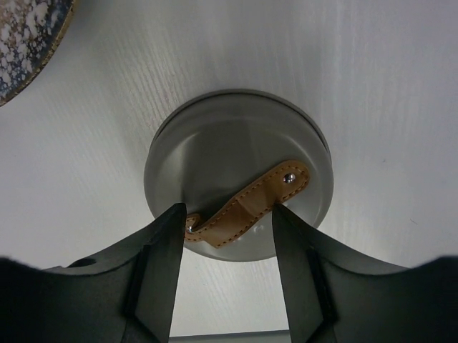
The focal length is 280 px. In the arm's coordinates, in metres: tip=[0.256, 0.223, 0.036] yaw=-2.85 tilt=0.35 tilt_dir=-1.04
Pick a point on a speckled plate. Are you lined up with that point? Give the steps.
Speckled plate: at (33, 25)
Spot straight below the gripper: (228, 210)
Offset right in the picture ≈ -0.082 m
Offset up in the picture ≈ 0.088 m
Picture right, in the arm's axes = (cos(yaw), sin(yaw)) = (cos(-2.85), sin(-2.85)) = (-0.958, -0.287)
Picture up, in the arm's axes = (-sin(yaw), cos(yaw)) = (0.287, -0.958)
Move = offset right * picture right + offset up * picture up = -0.082 * (-0.958, -0.287) + 0.088 * (0.287, -0.958) = (0.104, -0.061) m
New position = tip + move = (0.256, 0.223) + (0.104, -0.061) = (0.360, 0.162) m
Distance to move = sqrt(0.104^2 + (-0.061)^2) = 0.121 m
Lined up (within 0.02 m)? 0.121 >= 0.02, so no
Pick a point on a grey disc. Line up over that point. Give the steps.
Grey disc: at (226, 136)
Spot straight below the gripper: (228, 210)
Offset right in the picture ≈ 0.000 m
Offset up in the picture ≈ 0.041 m
Picture right, in the arm's axes = (cos(yaw), sin(yaw)) = (cos(-2.85), sin(-2.85)) = (-0.958, -0.287)
Picture up, in the arm's axes = (-sin(yaw), cos(yaw)) = (0.287, -0.958)
Move = offset right * picture right + offset up * picture up = 0.000 * (-0.958, -0.287) + 0.041 * (0.287, -0.958) = (0.012, -0.039) m
New position = tip + move = (0.256, 0.223) + (0.012, -0.039) = (0.268, 0.184) m
Distance to move = sqrt(0.012^2 + (-0.039)^2) = 0.041 m
Lined up before moving (within 0.02 m)? 0.041 >= 0.02, so no
